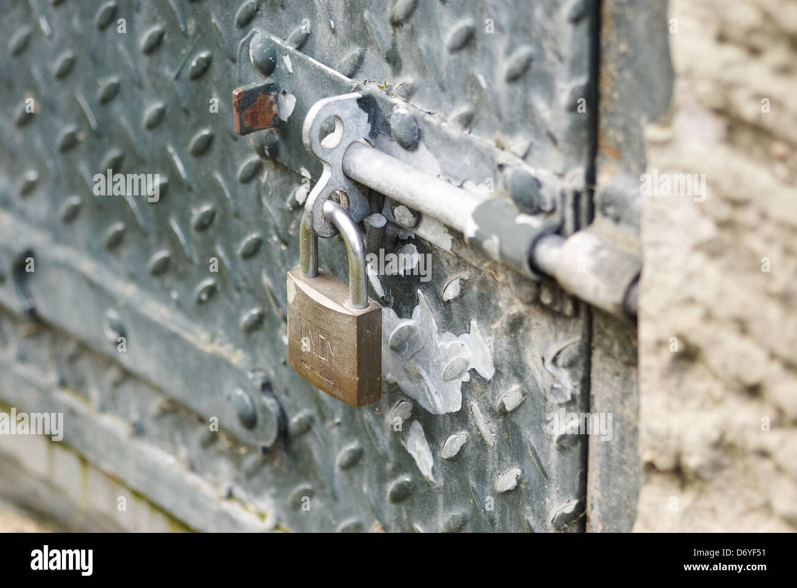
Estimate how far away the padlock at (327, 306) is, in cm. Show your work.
Edge pixels: (334, 202), (334, 398)
Actual span ≈ 7.5 cm
Span in pixels = 398 - 202 = 196 px
Focal length ≈ 1830 px
Depth = focal length * actual span / span in pixels = 1830 * 7.5 / 196 = 70.0 cm
